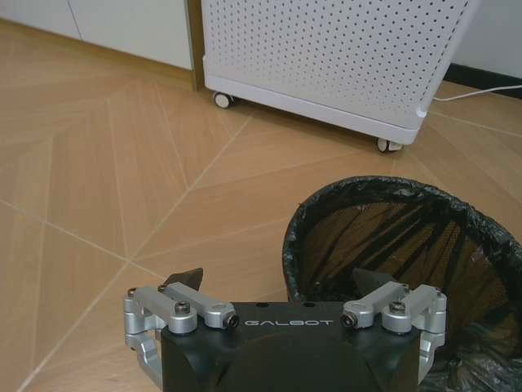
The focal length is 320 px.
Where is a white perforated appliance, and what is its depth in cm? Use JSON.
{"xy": [360, 65], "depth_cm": 67.4}
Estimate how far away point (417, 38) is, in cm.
59.9
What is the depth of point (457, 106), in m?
0.997
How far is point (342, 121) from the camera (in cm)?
78.0
